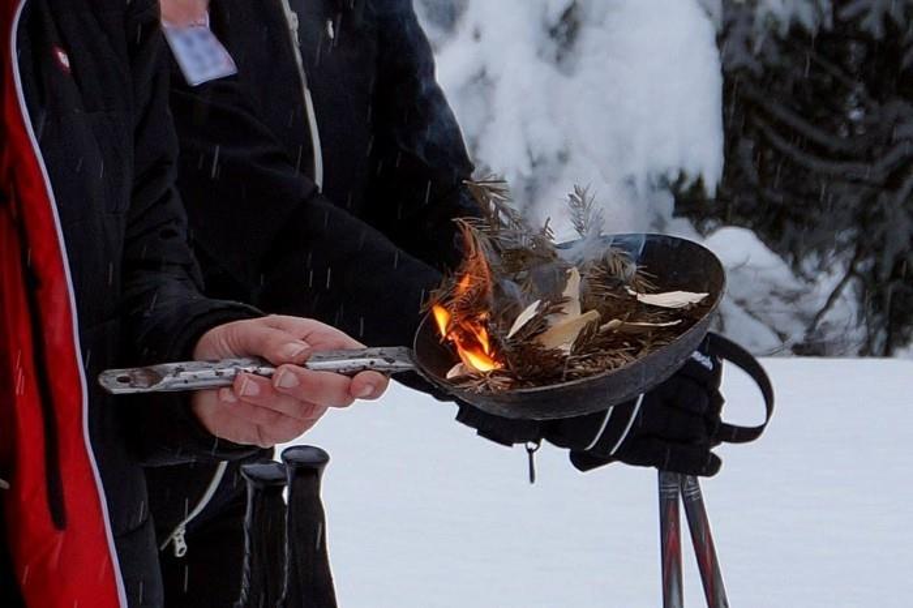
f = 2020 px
At what distance from the camera does the white badge at (198, 52) appear, in feet? Number only.
5.2
how far away is the black glove at (634, 424) from the camera in this shot
(in feet) Number only.
4.9
The surface at (90, 335) to the white badge at (198, 52), how far, in feet? Number only.
1.3
What depth would a depth sensor at the camera report for the frying pan handle at (249, 365), in feet? Number only.
3.9
Tell me the distance between the frying pan handle at (249, 365) and the black glove at (634, 424). (in feet) Number only.
1.3
In this picture, how far from the camera is the surface at (90, 335), in feet? Number only.
4.2
